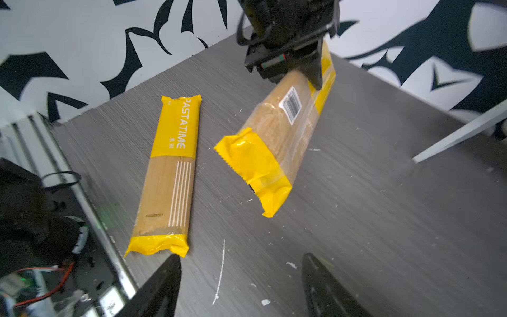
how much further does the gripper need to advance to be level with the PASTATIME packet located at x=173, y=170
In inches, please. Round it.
8 in
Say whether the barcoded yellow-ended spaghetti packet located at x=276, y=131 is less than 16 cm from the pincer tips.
yes
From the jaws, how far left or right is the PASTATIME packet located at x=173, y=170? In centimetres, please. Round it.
left 12 cm
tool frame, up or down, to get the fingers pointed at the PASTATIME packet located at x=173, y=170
down
